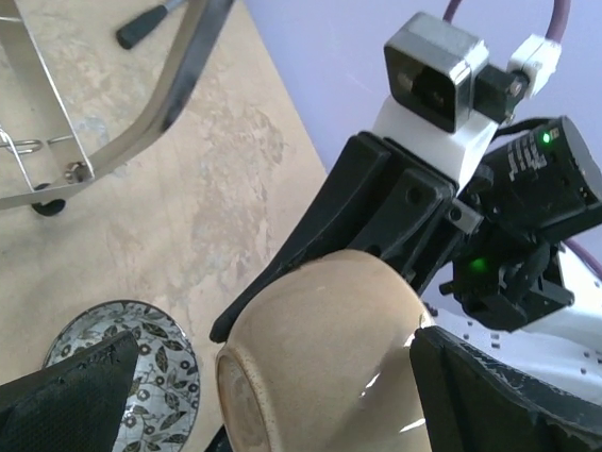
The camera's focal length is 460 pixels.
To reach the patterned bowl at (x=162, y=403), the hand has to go left.
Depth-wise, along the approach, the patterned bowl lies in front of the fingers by seven centimetres.
